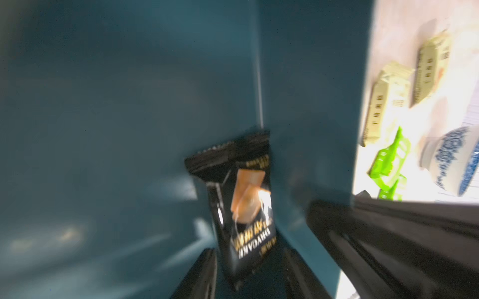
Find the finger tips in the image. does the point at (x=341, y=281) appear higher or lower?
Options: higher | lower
lower
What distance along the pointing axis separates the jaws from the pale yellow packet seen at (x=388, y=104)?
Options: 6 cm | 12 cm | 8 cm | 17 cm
12 cm
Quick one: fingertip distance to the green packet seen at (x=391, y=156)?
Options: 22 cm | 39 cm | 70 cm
22 cm
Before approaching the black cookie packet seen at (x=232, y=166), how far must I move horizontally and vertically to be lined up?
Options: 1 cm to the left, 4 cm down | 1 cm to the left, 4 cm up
1 cm to the left, 4 cm up
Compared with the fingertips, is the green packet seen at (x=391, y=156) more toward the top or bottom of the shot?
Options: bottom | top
top
